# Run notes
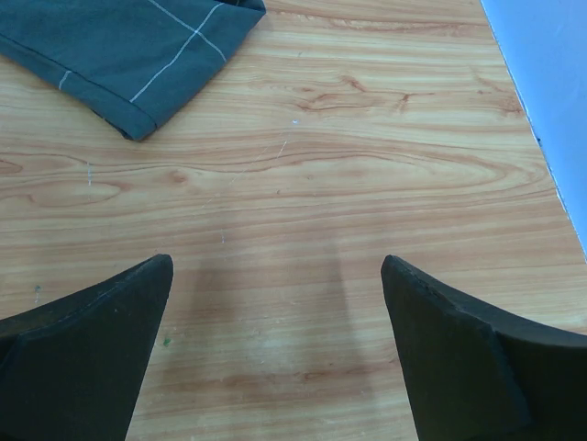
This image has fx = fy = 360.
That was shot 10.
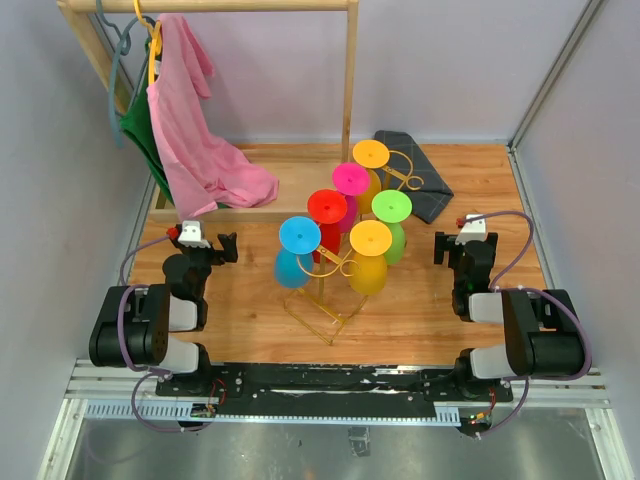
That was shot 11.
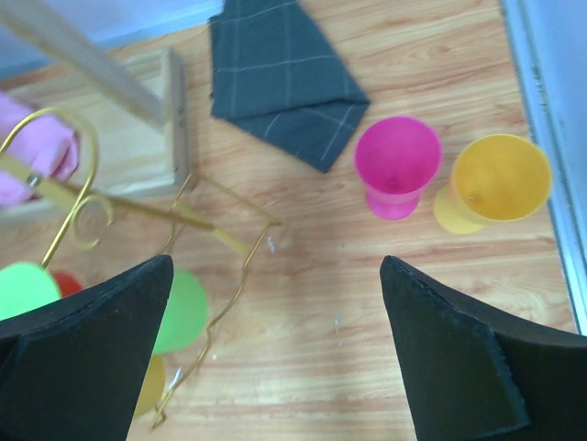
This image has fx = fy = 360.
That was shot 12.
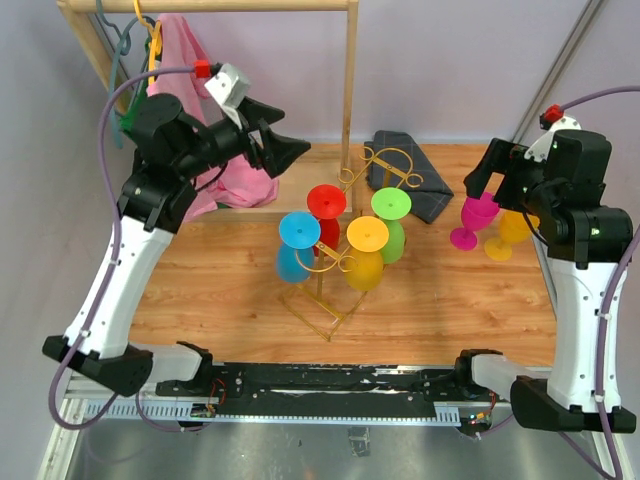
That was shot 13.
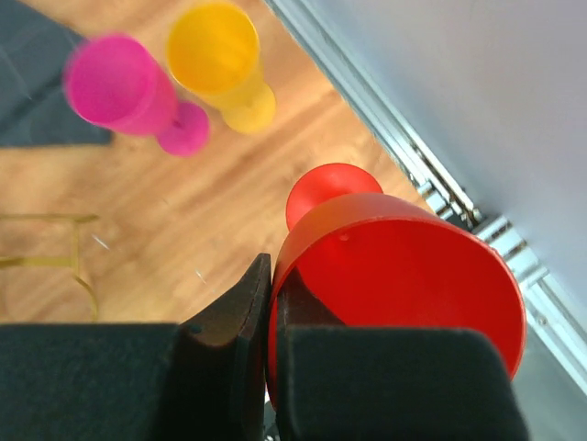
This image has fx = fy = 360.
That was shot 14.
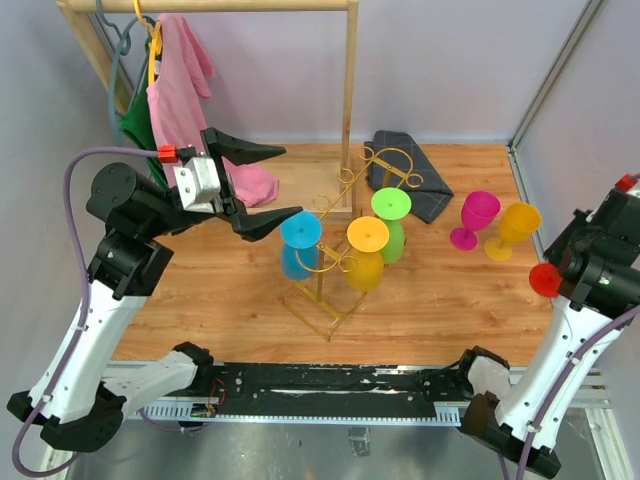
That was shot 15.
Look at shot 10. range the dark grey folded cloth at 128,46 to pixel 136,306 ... 16 cm
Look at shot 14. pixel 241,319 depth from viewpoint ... 8 cm
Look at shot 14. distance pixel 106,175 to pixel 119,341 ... 52 cm
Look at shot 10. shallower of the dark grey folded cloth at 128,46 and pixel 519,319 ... pixel 519,319
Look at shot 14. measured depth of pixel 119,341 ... 3 cm
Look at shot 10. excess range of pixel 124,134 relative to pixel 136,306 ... 8 cm
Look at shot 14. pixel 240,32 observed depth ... 34 cm
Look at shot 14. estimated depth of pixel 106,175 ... 49 cm
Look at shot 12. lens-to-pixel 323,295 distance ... 51 cm
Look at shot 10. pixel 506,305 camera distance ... 21 cm
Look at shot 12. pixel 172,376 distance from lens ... 54 cm
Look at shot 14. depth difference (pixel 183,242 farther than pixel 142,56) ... 15 cm
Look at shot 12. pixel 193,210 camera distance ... 58 cm
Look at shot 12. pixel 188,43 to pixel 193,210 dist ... 31 cm
